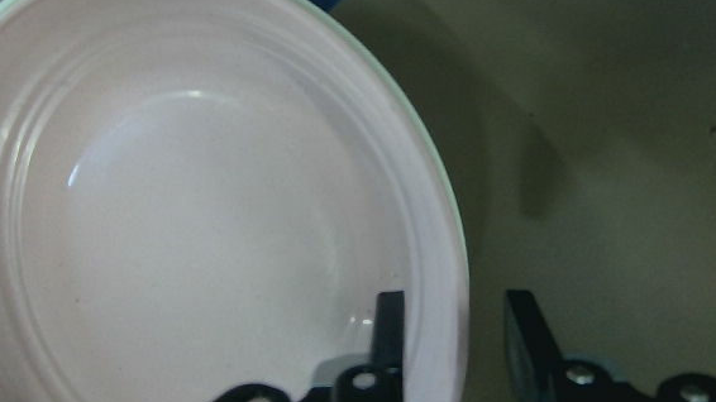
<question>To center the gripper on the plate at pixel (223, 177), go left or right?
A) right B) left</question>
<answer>B</answer>
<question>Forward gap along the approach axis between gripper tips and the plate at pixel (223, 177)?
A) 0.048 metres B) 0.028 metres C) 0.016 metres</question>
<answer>A</answer>
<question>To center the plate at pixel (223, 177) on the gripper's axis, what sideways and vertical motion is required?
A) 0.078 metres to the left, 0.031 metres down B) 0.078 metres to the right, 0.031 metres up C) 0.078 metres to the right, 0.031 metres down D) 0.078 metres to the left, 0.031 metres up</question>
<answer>D</answer>
